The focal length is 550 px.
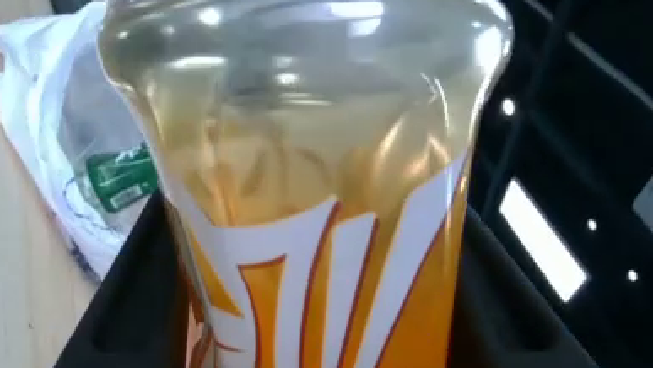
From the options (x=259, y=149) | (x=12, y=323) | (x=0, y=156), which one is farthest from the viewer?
(x=0, y=156)

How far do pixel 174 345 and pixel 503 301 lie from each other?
0.05 metres

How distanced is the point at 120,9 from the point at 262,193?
0.04m

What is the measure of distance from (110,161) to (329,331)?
1.892 ft

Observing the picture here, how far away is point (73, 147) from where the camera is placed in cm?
62.1

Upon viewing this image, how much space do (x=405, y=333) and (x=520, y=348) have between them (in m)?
0.02

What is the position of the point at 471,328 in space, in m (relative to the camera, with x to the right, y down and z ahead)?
(0.022, 0.022, 0.086)

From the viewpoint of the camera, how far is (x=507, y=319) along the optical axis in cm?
8.9

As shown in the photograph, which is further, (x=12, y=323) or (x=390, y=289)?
(x=12, y=323)

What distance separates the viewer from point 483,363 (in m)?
0.08

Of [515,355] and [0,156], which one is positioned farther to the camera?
[0,156]

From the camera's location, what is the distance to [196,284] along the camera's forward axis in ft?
0.28

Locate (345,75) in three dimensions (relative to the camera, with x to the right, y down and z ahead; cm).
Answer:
(0.2, -1.4, 7.5)

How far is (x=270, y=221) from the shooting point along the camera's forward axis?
7.9cm

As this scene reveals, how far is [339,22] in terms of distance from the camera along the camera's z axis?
7.5 cm

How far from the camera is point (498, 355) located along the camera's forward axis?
80 mm

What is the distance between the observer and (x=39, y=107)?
1.542 feet

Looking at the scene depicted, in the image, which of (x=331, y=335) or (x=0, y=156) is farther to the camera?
(x=0, y=156)

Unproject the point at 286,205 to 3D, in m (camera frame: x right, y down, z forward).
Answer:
(-0.006, 0.003, 0.078)

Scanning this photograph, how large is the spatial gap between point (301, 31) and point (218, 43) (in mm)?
11

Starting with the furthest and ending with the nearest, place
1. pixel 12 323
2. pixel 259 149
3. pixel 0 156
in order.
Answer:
pixel 0 156 > pixel 12 323 > pixel 259 149

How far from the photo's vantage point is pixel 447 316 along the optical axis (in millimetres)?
89

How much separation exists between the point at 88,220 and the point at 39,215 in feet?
0.14
